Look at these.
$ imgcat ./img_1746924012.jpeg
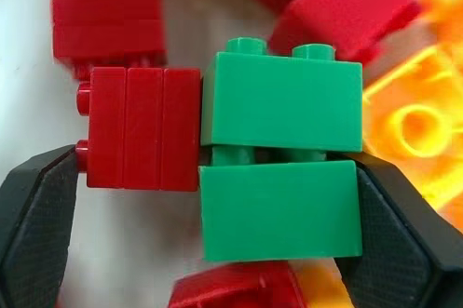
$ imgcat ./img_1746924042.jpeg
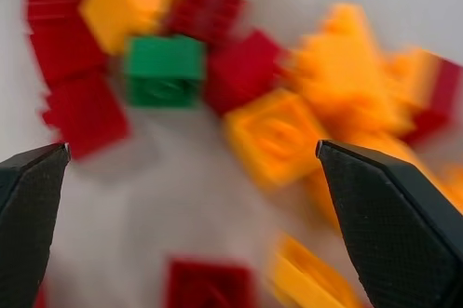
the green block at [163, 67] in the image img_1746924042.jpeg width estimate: 3.2 cm
